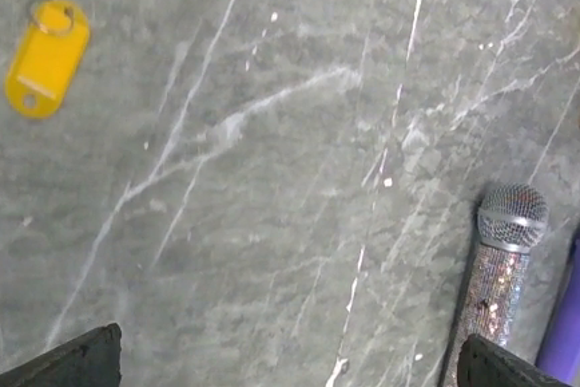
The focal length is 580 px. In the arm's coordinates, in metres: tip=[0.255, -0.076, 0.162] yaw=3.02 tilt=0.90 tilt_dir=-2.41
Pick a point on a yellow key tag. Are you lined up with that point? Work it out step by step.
Yellow key tag: at (43, 67)
Going straight down, the gripper lands at: (87, 242)
Offset right in the picture ~ -0.013 m
Offset up in the picture ~ 0.076 m
Picture right, in the arm's axes = (cos(yaw), sin(yaw)) = (cos(3.02), sin(3.02)) = (-0.993, 0.121)
Picture up, in the arm's axes = (-sin(yaw), cos(yaw)) = (-0.121, -0.993)
Move = offset right * picture right + offset up * picture up = -0.013 * (-0.993, 0.121) + 0.076 * (-0.121, -0.993) = (0.004, -0.077) m
Goal = tip + move = (0.255, -0.076) + (0.004, -0.077) = (0.259, -0.153) m
Distance to move = sqrt(0.004**2 + (-0.077)**2) = 0.077 m
Lined up (within 0.02 m)? 0.077 >= 0.02, so no
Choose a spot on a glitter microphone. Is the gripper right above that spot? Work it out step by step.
Glitter microphone: at (515, 209)
Going straight down, the gripper lands at: (87, 242)
Offset right in the picture ~ 0.282 m
Offset up in the picture ~ -0.004 m
Picture right, in the arm's axes = (cos(yaw), sin(yaw)) = (cos(3.02), sin(3.02)) = (-0.993, 0.121)
Picture up, in the arm's axes = (-sin(yaw), cos(yaw)) = (-0.121, -0.993)
Move = offset right * picture right + offset up * picture up = 0.282 * (-0.993, 0.121) + (-0.004) * (-0.121, -0.993) = (-0.280, 0.038) m
Goal = tip + move = (0.255, -0.076) + (-0.280, 0.038) = (-0.025, -0.038) m
Distance to move = sqrt((-0.280)**2 + 0.038**2) = 0.283 m
Lined up (within 0.02 m)? 0.283 >= 0.02, so no
